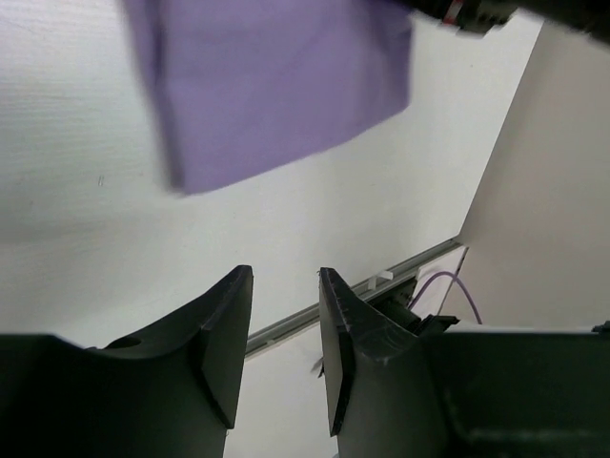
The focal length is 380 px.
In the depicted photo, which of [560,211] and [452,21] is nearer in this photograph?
[452,21]

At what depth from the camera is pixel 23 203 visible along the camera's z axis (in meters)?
0.207

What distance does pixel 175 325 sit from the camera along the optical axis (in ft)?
0.286

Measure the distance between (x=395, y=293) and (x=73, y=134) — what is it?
545 millimetres

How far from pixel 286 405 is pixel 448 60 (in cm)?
51.2

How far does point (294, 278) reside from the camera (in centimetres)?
42.2

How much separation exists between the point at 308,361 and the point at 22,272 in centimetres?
39.5

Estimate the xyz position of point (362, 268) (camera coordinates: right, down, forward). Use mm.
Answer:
(91, 50, 526)

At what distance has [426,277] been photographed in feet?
2.355

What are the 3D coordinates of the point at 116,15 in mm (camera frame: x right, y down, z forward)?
(-96, -115, 196)

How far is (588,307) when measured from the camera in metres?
0.640

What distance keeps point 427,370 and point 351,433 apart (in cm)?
4.5

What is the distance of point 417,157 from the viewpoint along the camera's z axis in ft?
1.597

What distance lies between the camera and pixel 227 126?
273 mm

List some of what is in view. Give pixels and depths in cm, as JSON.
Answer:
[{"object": "purple shirt", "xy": [272, 86], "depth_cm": 28.2}]

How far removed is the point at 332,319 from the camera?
0.104 meters

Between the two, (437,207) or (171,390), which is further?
(437,207)
